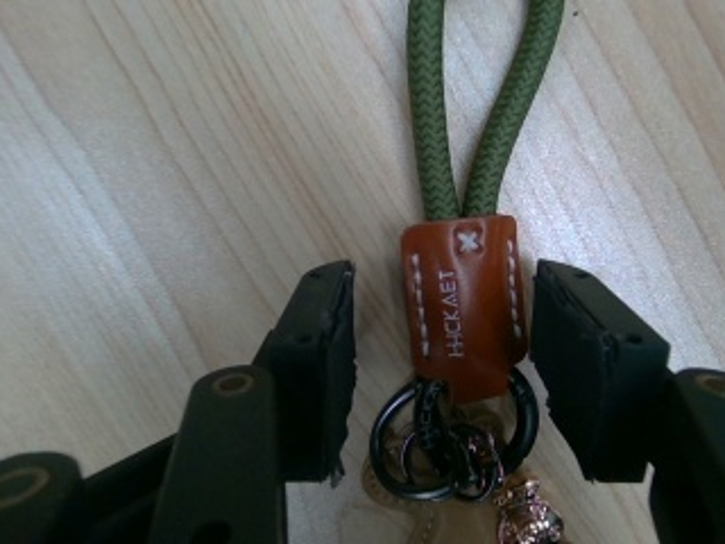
Could you tell me the width of the brown leather tag at (458,255)? Report lengths in mm.
Answer:
23 mm.
distance camera the brown leather tag at (458,255)
Report lengths in mm.
Answer:
99 mm.
longest dimension the brown leather tag at (458,255)
Report lengths in mm.
Answer:
38 mm.
What's the distance from my viewpoint to the keychain? Report lengths in mm.
Answer:
105 mm.
